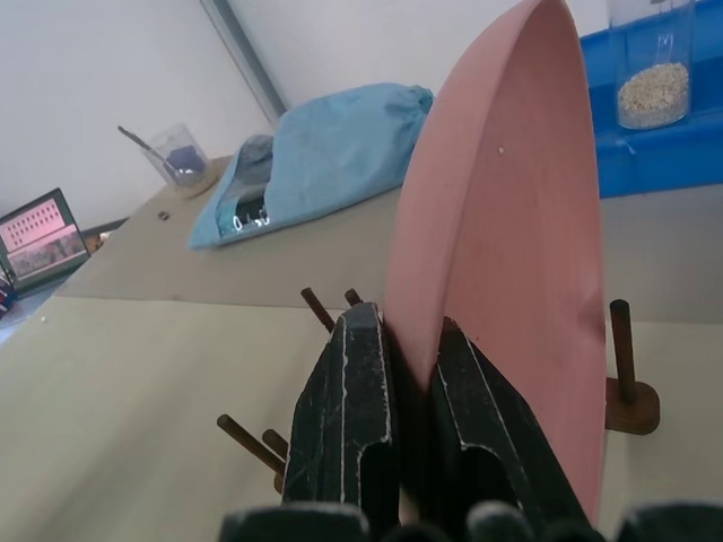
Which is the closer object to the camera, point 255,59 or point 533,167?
point 533,167

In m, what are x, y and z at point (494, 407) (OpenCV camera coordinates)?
(0.020, 0.019, 0.063)

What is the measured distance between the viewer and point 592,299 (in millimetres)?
202

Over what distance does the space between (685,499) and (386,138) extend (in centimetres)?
40.7

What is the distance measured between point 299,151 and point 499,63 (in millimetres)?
523

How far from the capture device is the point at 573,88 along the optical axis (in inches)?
6.11

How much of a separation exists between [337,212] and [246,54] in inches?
21.59

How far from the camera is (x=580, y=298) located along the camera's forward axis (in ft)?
0.651

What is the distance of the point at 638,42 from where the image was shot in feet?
1.191

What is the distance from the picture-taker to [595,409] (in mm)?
197

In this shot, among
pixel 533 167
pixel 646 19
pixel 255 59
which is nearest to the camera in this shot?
pixel 533 167

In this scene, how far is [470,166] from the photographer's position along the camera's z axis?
2.75 inches

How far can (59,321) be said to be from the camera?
66.1 cm

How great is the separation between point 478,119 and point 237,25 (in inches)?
38.10

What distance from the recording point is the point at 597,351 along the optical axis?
0.669 ft

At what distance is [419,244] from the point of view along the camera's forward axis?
0.073 metres

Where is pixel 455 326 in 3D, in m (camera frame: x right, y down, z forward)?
(0.017, 0.009, 0.076)

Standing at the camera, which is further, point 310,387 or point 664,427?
point 664,427

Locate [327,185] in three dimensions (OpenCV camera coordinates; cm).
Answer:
(-3.3, -10.2, 52.0)

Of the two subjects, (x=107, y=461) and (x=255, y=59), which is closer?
(x=107, y=461)

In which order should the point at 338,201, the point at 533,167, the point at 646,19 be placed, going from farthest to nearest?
the point at 338,201 > the point at 646,19 > the point at 533,167

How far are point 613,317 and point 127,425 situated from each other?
1.357 feet
